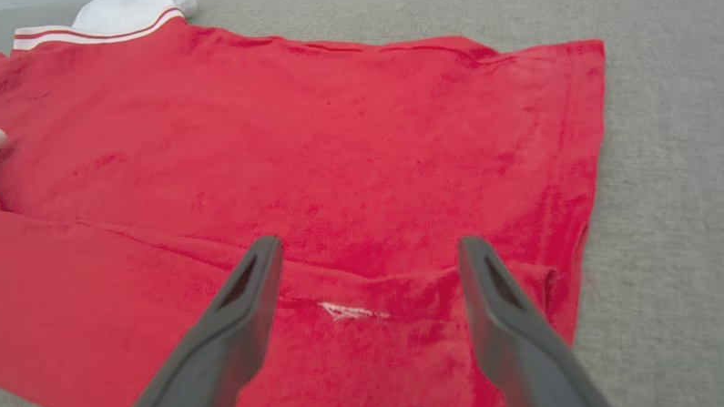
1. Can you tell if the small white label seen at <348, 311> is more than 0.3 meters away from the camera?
no
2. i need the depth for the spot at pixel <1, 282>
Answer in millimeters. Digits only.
209
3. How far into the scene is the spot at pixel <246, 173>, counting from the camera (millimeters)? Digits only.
226
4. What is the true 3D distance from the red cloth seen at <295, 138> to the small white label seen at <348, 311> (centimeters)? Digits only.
10.6
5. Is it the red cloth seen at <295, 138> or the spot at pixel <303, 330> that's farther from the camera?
red cloth seen at <295, 138>
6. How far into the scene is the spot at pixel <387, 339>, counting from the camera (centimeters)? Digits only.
15.9
